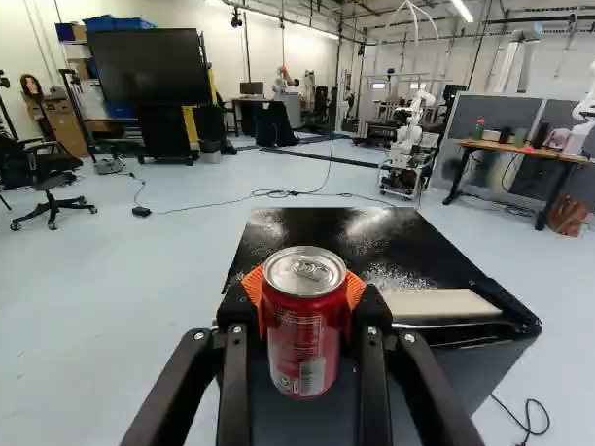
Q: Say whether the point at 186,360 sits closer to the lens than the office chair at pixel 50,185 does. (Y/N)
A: Y
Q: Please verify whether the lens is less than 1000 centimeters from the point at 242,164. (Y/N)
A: Y
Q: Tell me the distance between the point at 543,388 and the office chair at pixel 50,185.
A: Close to 3505 millimeters.
